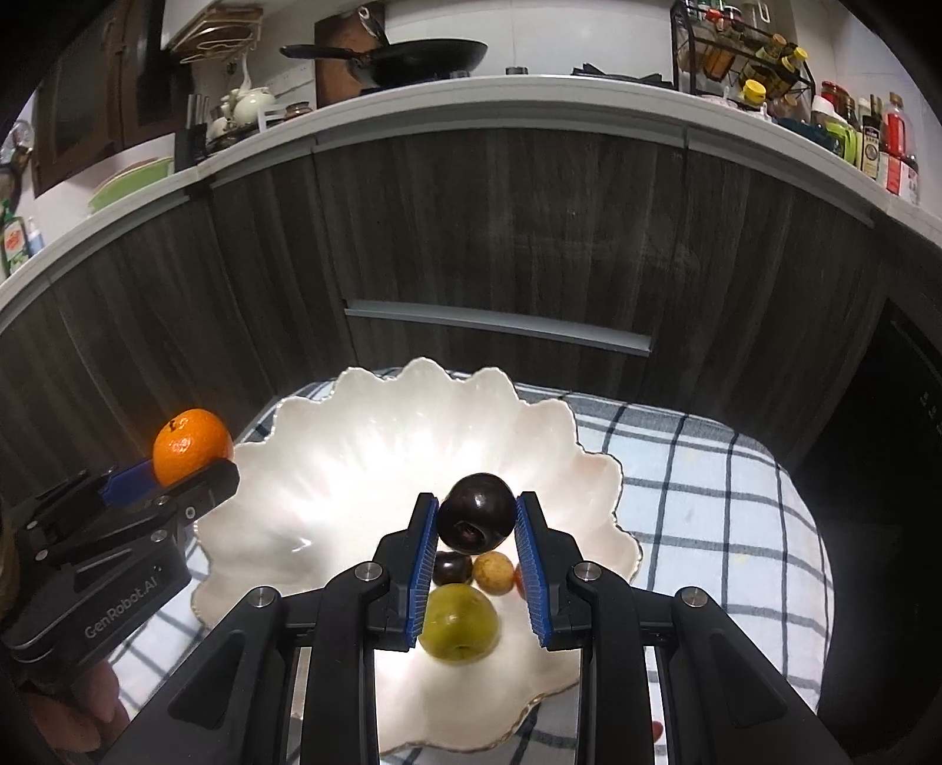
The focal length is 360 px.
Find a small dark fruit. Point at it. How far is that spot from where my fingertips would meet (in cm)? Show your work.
Where the fingertips would meet: at (479, 505), depth ≈ 12.9 cm
Small dark fruit: at (476, 519), depth ≈ 10.5 cm
Forward = object depth - fingertip depth = 10.5 - 12.9 = -2.4 cm
Right of the fingertips ≈ -0.1 cm
Down from the fingertips ≈ -0.3 cm
Total distance = √(forward² + right² + down²) = √((-2.4)² + (-0.1)² + (-0.3)²) = 2.4 cm
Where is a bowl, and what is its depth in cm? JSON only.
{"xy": [341, 466], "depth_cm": 28.7}
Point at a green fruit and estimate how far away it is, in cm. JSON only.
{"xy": [463, 625], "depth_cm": 16.5}
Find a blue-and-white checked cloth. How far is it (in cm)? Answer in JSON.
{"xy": [717, 519], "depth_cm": 24.2}
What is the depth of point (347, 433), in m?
0.29
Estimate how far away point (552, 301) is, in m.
0.55
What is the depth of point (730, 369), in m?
0.51
